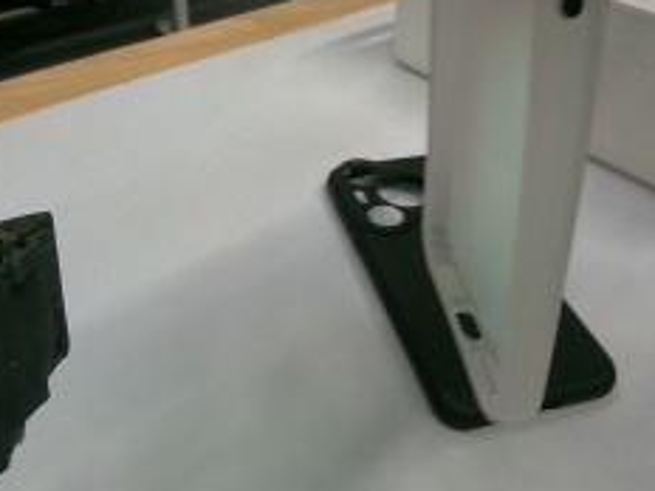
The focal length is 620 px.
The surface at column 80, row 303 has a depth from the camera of 0.268 metres.
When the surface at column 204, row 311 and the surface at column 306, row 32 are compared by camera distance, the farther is the surface at column 306, row 32.
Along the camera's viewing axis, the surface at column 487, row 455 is 0.226 metres out.
